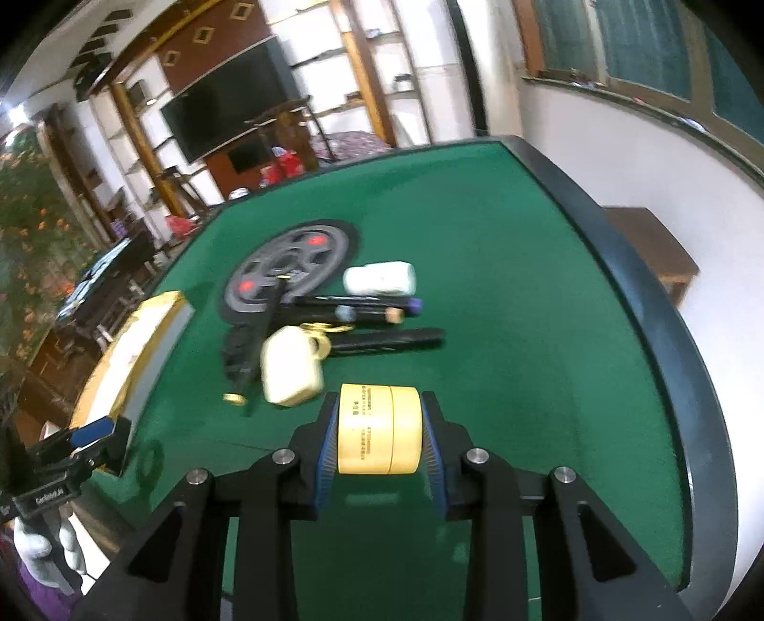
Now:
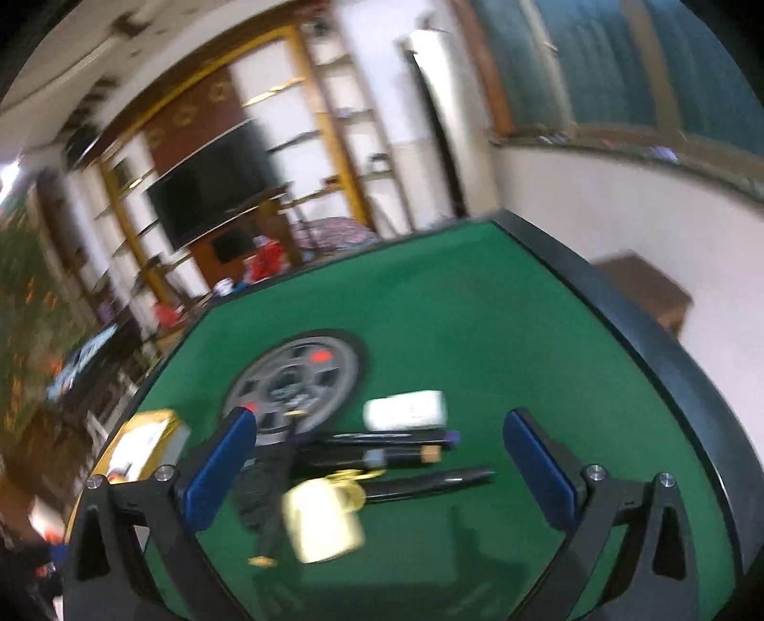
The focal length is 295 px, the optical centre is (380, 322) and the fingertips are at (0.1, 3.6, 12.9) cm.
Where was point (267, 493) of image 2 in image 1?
[248, 343]
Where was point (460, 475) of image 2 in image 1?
[416, 336]
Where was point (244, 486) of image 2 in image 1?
[231, 341]
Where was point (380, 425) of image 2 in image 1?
[354, 289]
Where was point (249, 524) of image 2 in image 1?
[229, 371]
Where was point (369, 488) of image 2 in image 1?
[335, 341]
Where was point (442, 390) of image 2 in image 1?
[413, 264]
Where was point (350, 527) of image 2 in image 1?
[314, 373]
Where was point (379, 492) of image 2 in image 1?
[343, 344]
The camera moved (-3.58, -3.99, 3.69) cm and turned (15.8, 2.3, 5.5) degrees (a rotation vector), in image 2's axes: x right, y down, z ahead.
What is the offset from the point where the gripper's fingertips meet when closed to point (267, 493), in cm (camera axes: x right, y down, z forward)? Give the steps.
Same point in image 1: (248, 343)
Lens distortion: too large to triangulate
Estimated depth ≈ 20.4 cm
Right of the camera ≈ -9.5 cm
Down from the camera ≈ 14.4 cm
Offset = (right, down, depth) - fingertips = (-9.5, 14.4, 20.4) - (0.1, 3.6, 12.9) = (-9.6, 10.8, 7.5) cm
Between the fingers? no
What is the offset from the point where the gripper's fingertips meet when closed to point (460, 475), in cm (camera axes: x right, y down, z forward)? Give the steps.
Same point in image 1: (416, 336)
Lens distortion: too large to triangulate
Estimated depth ≈ 19.0 cm
Right of the camera ≈ 5.9 cm
Down from the camera ≈ 11.3 cm
Offset = (right, down, depth) - fingertips = (5.9, 11.3, 19.0) - (0.1, 3.6, 12.9) = (5.8, 7.7, 6.1) cm
Between the fingers? no
